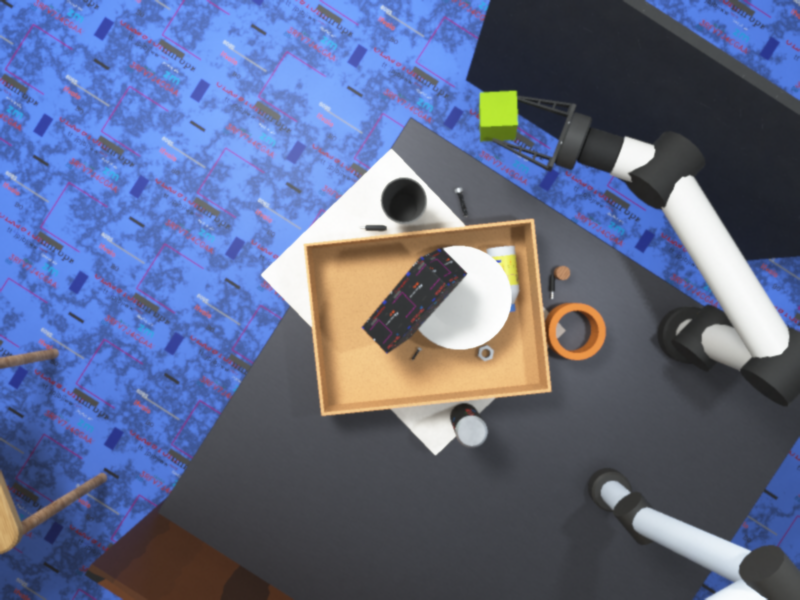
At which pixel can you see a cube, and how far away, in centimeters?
[498,116], 102.4 centimeters

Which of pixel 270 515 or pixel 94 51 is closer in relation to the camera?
pixel 270 515

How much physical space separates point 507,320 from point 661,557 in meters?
0.524

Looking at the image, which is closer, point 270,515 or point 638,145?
point 638,145

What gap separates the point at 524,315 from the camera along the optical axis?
1247 millimetres

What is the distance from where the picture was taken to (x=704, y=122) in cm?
132.6

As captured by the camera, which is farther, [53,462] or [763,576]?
[53,462]

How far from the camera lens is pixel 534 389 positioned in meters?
1.186

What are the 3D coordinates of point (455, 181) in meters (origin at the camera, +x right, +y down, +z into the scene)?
(0.102, -0.217, 1.247)

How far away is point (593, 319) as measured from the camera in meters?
1.212

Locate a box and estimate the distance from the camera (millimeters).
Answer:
(414, 299), 1075 millimeters

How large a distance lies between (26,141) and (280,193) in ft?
2.408

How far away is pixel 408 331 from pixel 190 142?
3.704 feet

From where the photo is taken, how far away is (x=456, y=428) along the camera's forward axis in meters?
1.122

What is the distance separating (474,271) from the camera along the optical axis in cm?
121.2

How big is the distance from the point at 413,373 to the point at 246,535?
432mm

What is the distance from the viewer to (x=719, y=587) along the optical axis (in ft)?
6.365

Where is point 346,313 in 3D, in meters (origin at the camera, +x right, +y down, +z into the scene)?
(-0.098, 0.025, 1.248)

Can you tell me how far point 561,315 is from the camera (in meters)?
1.201
